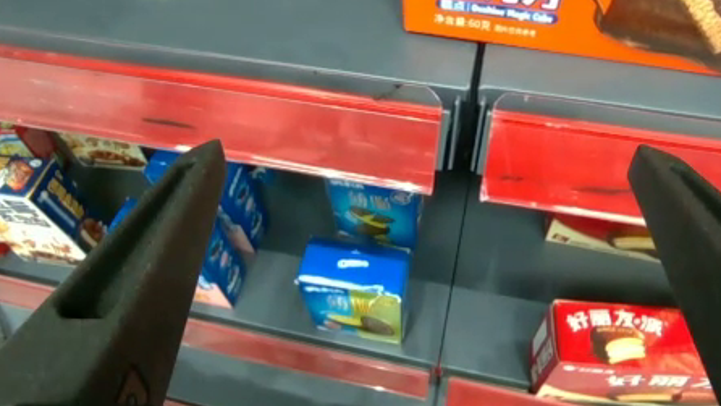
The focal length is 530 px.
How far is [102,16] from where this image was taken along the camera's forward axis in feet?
0.869

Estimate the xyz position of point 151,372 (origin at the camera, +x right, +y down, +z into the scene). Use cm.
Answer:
(-3.3, 2.7, 8.7)

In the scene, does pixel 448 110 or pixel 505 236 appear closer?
pixel 448 110

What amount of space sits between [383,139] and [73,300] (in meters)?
0.165

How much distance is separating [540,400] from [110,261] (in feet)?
1.738

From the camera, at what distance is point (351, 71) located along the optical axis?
9.07 inches

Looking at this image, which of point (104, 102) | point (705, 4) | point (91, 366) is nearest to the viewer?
point (91, 366)

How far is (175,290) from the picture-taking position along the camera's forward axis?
0.315ft

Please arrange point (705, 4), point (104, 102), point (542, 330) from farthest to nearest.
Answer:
1. point (542, 330)
2. point (104, 102)
3. point (705, 4)

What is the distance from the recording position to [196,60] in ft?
0.805

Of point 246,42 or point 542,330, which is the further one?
point 542,330

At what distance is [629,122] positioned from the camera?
8.11 inches

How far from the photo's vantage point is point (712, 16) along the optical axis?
7.34 inches

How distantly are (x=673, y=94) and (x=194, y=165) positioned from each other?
191 mm

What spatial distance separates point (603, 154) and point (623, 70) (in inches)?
1.53

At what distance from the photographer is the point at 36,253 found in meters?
0.642

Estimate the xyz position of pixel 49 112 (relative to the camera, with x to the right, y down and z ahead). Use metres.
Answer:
(-0.155, -0.046, 0.271)

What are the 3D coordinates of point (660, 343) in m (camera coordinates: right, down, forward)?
(0.256, 0.120, 0.443)

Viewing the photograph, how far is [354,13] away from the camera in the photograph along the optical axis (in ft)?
0.820

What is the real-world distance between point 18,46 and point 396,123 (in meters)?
0.190

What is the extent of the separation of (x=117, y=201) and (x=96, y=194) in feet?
0.107

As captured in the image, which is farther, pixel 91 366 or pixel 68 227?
pixel 68 227

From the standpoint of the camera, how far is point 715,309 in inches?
3.47
